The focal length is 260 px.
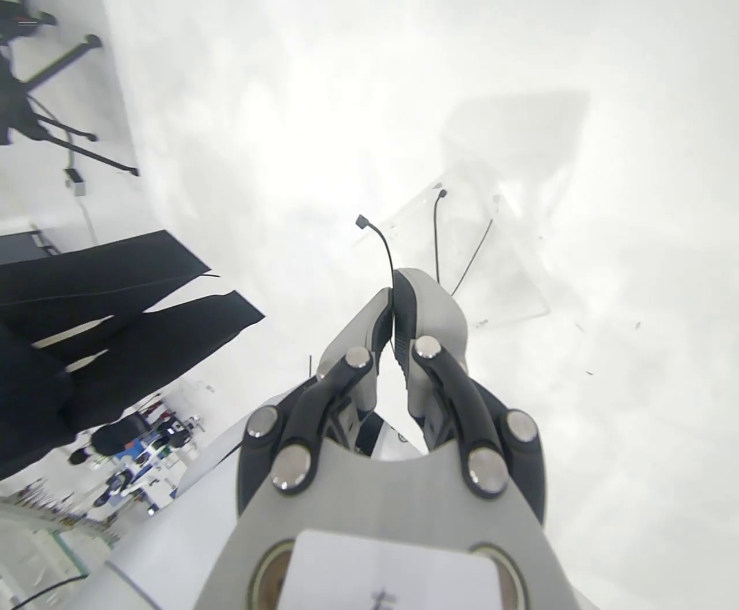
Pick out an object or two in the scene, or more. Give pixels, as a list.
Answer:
- clear plastic sheet (519, 271)

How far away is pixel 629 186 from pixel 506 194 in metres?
0.06

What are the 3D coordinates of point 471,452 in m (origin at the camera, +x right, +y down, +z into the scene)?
(0.019, 0.039, 0.061)

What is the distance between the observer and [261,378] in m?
2.26

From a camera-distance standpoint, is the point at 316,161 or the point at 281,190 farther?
the point at 281,190

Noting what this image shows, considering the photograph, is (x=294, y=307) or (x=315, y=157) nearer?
(x=315, y=157)

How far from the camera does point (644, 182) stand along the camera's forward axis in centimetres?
12.5

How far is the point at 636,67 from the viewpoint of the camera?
0.367 ft

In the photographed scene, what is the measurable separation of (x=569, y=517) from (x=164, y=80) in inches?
22.26

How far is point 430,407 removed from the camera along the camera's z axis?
8.3 cm

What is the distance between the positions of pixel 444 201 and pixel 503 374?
0.469ft

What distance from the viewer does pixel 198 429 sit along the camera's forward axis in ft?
12.52

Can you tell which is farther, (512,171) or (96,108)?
(96,108)

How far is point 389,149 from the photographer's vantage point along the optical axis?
17.8cm

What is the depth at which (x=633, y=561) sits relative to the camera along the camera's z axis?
0.733ft

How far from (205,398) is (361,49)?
4.12m

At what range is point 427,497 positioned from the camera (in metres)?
0.06

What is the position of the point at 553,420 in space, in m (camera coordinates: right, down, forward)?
(0.128, 0.107, 0.202)
